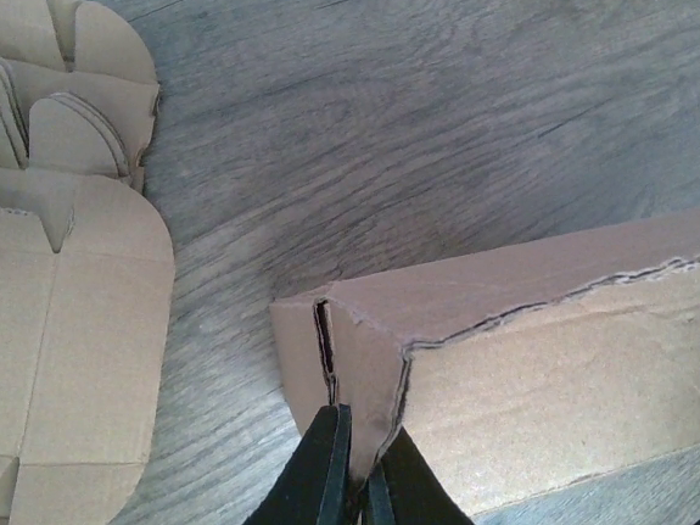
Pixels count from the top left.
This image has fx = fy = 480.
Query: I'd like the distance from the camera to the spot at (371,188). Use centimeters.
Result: approx. 31.2 centimeters
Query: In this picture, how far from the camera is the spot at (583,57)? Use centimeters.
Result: approx. 35.8 centimeters
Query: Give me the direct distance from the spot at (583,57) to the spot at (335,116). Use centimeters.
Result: approx. 20.3 centimeters
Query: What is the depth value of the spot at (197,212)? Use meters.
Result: approx. 0.287 meters
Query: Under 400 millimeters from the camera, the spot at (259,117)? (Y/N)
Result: Y
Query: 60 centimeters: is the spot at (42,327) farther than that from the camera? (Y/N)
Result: N
